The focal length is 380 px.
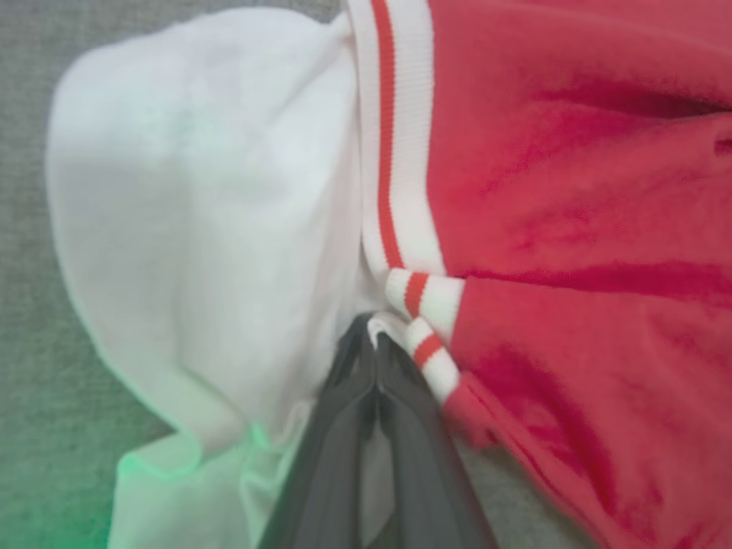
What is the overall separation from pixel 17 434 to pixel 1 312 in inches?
0.94

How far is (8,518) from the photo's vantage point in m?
0.068

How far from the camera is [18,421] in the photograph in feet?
0.234

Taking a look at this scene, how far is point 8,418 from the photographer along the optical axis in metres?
0.071

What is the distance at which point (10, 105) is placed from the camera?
81mm

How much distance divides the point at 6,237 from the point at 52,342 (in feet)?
0.079

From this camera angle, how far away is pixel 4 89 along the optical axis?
8.2 cm

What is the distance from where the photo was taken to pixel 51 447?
7.2 cm

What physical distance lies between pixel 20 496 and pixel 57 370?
2.4 centimetres

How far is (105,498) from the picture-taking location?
2.85 inches

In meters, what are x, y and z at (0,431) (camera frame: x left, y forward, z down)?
(0.069, 0.070, 0.030)

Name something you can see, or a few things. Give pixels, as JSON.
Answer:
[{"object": "garment", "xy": [618, 228]}]

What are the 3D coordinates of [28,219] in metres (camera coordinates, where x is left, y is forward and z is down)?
(0.071, 0.078, -0.012)

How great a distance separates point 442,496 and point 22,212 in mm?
98

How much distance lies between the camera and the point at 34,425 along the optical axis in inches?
2.83
